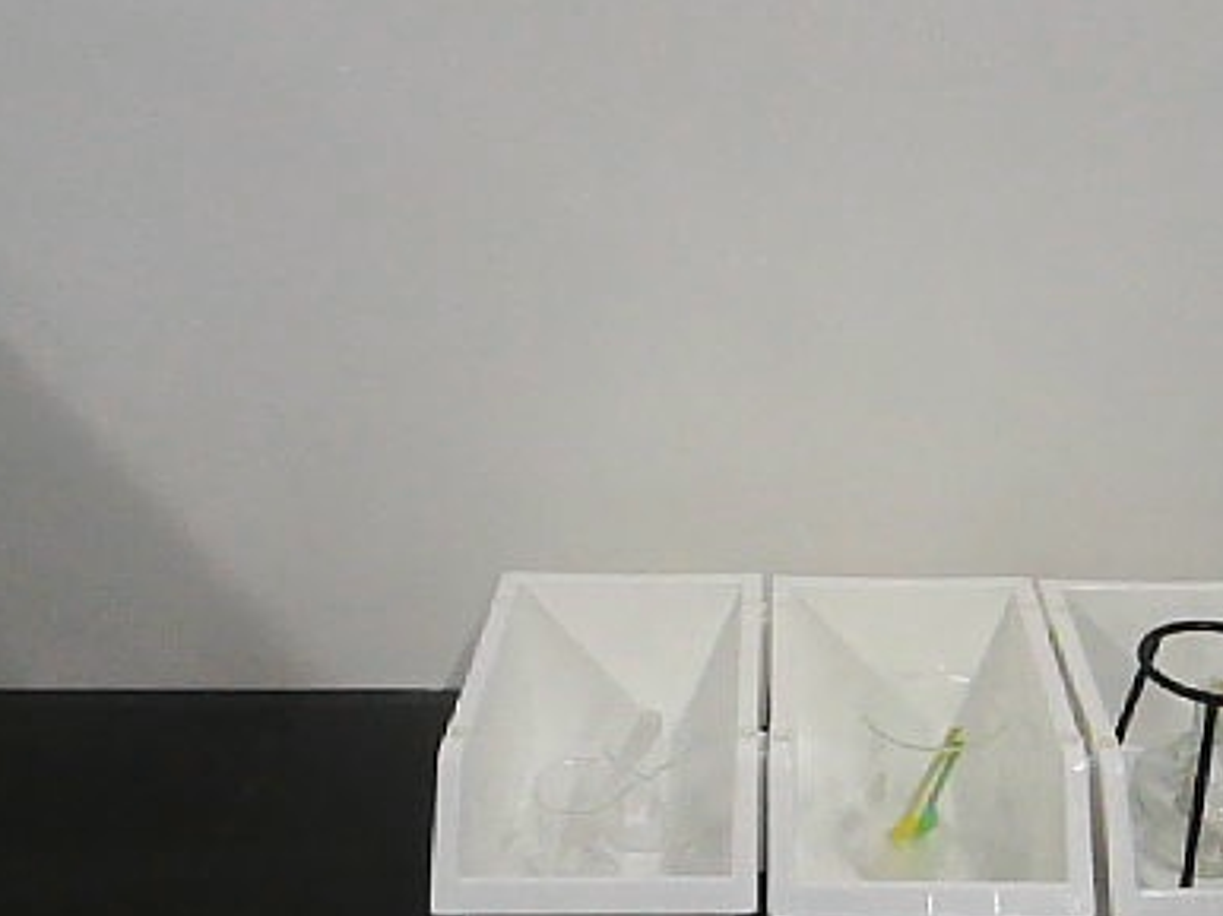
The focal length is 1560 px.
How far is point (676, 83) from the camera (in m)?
0.860
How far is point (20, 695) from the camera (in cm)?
101.7
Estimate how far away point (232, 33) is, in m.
0.856
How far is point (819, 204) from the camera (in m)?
0.890
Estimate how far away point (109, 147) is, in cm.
87.9
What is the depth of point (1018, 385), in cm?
92.7
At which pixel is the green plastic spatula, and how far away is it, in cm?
(929, 822), 84.7 cm
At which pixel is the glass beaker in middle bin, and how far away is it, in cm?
(926, 733), 92.9 cm
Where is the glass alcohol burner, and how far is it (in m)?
(1167, 724), 0.939 m
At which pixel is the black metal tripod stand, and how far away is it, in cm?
(1148, 641), 90.9 cm
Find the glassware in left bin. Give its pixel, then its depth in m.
(628, 812), 0.879 m
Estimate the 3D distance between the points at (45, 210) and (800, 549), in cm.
48.2
